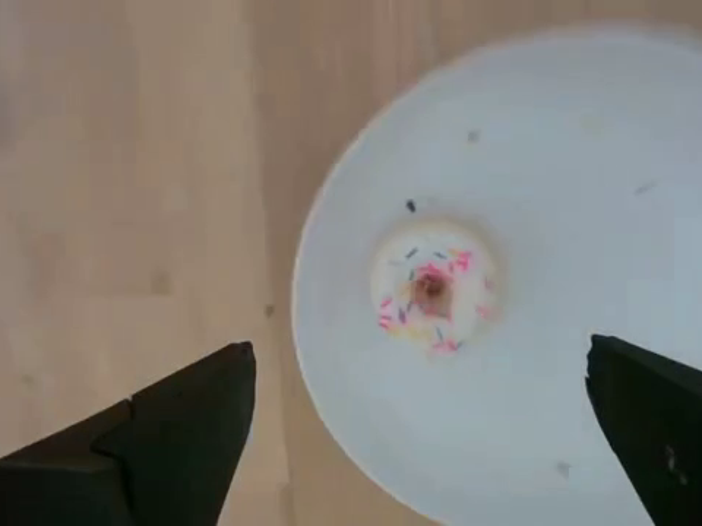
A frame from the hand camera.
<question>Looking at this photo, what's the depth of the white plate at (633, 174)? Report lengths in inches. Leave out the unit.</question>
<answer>6.6</answer>
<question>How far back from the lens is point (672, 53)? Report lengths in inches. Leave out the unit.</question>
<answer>5.6</answer>
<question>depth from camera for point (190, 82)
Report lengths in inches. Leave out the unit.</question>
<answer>7.5</answer>
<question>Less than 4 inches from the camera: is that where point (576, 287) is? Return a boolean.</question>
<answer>false</answer>
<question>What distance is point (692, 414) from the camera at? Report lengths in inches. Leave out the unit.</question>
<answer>2.8</answer>
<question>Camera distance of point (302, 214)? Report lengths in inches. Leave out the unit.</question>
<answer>7.7</answer>
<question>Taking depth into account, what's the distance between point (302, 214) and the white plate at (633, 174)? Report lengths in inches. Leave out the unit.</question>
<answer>5.0</answer>
